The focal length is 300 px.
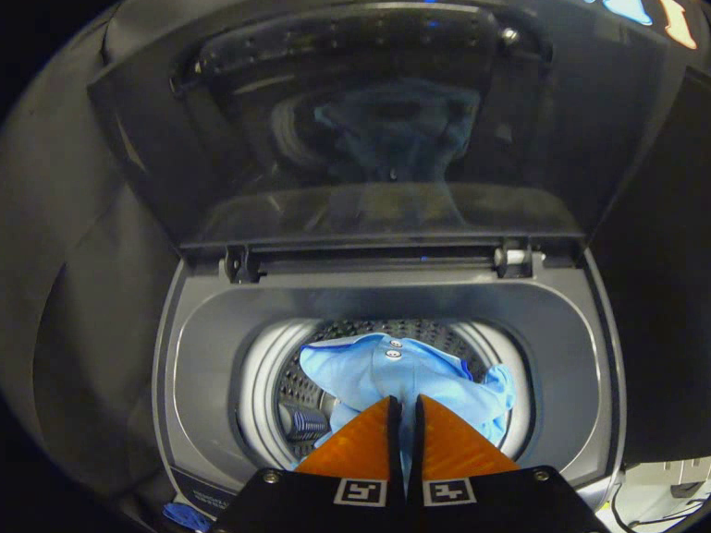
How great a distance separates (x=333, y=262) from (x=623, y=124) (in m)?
0.262

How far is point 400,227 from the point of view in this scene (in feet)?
0.794

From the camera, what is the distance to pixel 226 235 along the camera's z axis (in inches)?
10.12

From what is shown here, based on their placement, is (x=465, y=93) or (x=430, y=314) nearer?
(x=465, y=93)

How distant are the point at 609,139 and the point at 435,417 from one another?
8.87 inches

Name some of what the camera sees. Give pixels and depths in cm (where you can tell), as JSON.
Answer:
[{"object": "perforated drum", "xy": [294, 392]}, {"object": "grey top-loading washing machine", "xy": [206, 364], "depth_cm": 24.6}, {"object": "light blue shirt", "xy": [368, 369]}]

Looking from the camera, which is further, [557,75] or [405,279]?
[405,279]

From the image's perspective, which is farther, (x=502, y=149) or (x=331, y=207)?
(x=331, y=207)

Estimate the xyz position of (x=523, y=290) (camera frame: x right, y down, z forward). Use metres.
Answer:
(0.137, 0.022, 0.220)

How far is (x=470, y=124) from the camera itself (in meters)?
0.155

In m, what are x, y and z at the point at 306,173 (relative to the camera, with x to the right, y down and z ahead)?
(-0.037, -0.075, 0.204)

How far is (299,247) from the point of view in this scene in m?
0.263

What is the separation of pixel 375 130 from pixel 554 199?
0.148m

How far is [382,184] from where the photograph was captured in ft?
0.677

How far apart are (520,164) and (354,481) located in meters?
0.219

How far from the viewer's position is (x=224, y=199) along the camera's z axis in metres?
0.224

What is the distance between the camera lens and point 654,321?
17.1 centimetres

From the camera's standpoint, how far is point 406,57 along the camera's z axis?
0.396 feet
